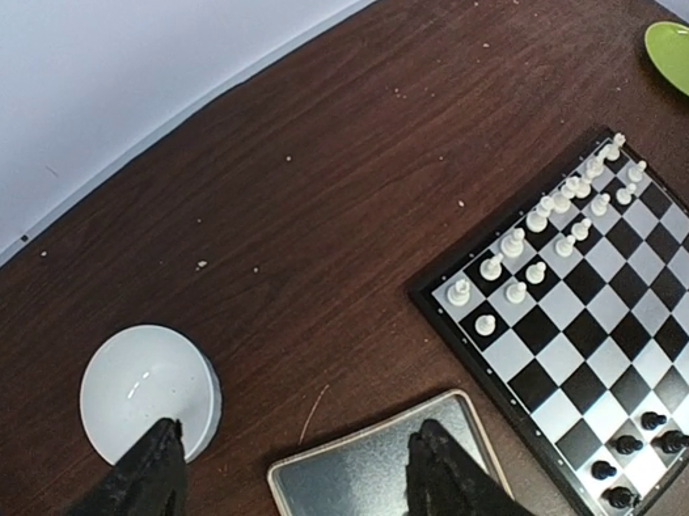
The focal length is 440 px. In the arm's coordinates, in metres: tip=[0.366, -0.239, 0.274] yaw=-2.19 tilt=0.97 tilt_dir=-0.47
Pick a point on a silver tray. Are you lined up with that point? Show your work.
Silver tray: pixel (351, 476)
Spot straight below the gripper: (365, 444)
Gap right in the picture ≈ -0.011 m
Gap up in the picture ≈ -0.026 m
Picture right, in the arm's axes = (cos(yaw), sin(yaw)) = (cos(-2.19), sin(-2.19)) = (-0.580, -0.814)
Picture up, in the arm's axes = (-sin(yaw), cos(yaw)) = (0.814, -0.580)
Move = gap right × picture right + gap up × picture up = -0.011 × (-0.580, -0.814) + (-0.026) × (0.814, -0.580) = (-0.015, 0.024) m
Goal = tip + move = (0.366, -0.239) + (-0.015, 0.024) = (0.351, -0.215) m
Distance to move = √((-0.015)² + 0.024²) = 0.028 m
Lined up (within 0.02 m)? 0.028 ≥ 0.02, so no
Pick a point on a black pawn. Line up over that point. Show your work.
Black pawn: pixel (601, 469)
Spot straight below the gripper: (365, 444)
Gap right in the picture ≈ 0.187 m
Gap up in the picture ≈ -0.046 m
Picture right, in the arm's axes = (cos(yaw), sin(yaw)) = (cos(-2.19), sin(-2.19)) = (-0.580, -0.814)
Picture up, in the arm's axes = (-sin(yaw), cos(yaw)) = (0.814, -0.580)
Move = gap right × picture right + gap up × picture up = 0.187 × (-0.580, -0.814) + (-0.046) × (0.814, -0.580) = (-0.146, -0.126) m
Goal = tip + move = (0.366, -0.239) + (-0.146, -0.126) = (0.220, -0.365) m
Distance to move = √((-0.146)² + (-0.126)²) = 0.193 m
Lined up already (within 0.02 m)? 0.193 ≥ 0.02, so no
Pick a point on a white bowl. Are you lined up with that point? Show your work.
White bowl: pixel (147, 375)
Spot straight below the gripper: (365, 444)
Gap right in the picture ≈ -0.178 m
Gap up in the picture ≈ 0.052 m
Picture right, in the arm's axes = (cos(yaw), sin(yaw)) = (cos(-2.19), sin(-2.19)) = (-0.580, -0.814)
Picture up, in the arm's axes = (-sin(yaw), cos(yaw)) = (0.814, -0.580)
Move = gap right × picture right + gap up × picture up = -0.178 × (-0.580, -0.814) + 0.052 × (0.814, -0.580) = (0.146, 0.115) m
Goal = tip + move = (0.366, -0.239) + (0.146, 0.115) = (0.512, -0.124) m
Distance to move = √(0.146² + 0.115²) = 0.186 m
Lined up (within 0.02 m)? 0.186 ≥ 0.02, so no
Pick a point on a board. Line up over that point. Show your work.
Board: pixel (599, 349)
Spot straight below the gripper: (365, 444)
Gap right in the picture ≈ 0.198 m
Gap up in the picture ≈ 0.051 m
Picture right, in the arm's axes = (cos(yaw), sin(yaw)) = (cos(-2.19), sin(-2.19)) = (-0.580, -0.814)
Picture up, in the arm's axes = (-sin(yaw), cos(yaw)) = (0.814, -0.580)
Move = gap right × picture right + gap up × picture up = 0.198 × (-0.580, -0.814) + 0.051 × (0.814, -0.580) = (-0.073, -0.191) m
Goal = tip + move = (0.366, -0.239) + (-0.073, -0.191) = (0.293, -0.430) m
Distance to move = √((-0.073)² + (-0.191)²) = 0.204 m
Lined up already (within 0.02 m)? 0.204 ≥ 0.02, so no
